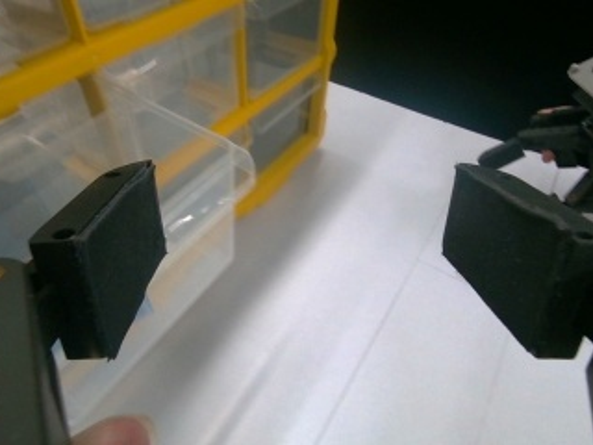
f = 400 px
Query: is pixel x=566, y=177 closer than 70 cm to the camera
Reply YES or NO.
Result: YES
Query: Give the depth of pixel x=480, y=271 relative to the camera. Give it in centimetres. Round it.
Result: 10 cm
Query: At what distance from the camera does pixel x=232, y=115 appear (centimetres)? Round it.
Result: 32 cm
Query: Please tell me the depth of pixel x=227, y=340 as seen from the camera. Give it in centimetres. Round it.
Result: 32 cm
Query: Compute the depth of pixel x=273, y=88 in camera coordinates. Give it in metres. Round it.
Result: 0.35 m
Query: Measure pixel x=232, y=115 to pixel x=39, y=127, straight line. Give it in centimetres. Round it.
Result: 15 cm
